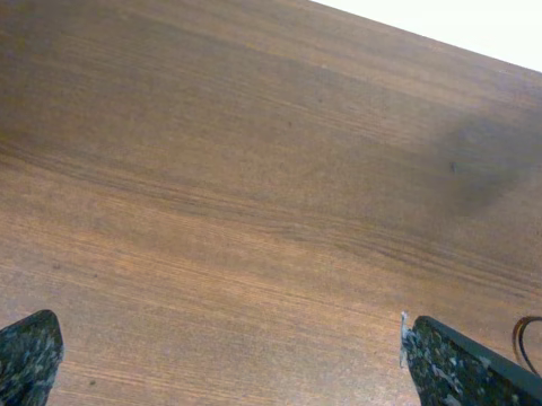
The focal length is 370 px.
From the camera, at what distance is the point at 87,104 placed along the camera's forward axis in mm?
416

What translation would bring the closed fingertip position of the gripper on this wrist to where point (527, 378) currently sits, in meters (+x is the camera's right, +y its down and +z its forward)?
(0.054, -0.003, -0.027)

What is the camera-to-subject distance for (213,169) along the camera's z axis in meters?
0.422

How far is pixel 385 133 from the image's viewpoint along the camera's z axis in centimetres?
51.4

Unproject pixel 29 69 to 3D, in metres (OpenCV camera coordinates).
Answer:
(-0.289, -0.161, 0.416)

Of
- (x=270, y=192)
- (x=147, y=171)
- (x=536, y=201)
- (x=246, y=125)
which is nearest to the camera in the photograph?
(x=147, y=171)

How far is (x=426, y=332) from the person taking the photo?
94 millimetres

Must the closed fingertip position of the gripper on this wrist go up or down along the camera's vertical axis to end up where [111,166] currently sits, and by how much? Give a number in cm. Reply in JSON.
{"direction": "up", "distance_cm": 7.4}

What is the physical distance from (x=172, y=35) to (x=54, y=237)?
316 mm

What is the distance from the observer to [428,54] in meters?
0.614

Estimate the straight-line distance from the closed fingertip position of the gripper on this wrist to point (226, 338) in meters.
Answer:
0.273

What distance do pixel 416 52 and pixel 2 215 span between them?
0.621m

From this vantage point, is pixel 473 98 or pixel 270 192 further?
pixel 473 98

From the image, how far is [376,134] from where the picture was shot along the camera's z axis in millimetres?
509

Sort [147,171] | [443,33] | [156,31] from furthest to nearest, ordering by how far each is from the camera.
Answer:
[443,33] → [156,31] → [147,171]

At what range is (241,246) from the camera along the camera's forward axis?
39.1 centimetres

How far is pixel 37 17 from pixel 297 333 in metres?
0.504

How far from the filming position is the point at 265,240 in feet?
1.314

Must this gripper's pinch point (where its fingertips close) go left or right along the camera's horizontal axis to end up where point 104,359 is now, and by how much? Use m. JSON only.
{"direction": "left", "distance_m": 0.139}

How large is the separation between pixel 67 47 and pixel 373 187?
1.394ft

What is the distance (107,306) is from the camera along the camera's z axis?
331 mm

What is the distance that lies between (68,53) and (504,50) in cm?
68.3

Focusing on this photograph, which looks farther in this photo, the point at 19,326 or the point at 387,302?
the point at 387,302

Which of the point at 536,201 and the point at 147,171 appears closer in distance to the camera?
the point at 147,171

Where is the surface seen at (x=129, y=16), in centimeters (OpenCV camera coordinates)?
(-19.6, -25.9, 49.2)

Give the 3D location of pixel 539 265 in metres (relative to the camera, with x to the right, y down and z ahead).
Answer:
(0.335, 0.079, 0.482)

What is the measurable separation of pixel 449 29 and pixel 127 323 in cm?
65.5
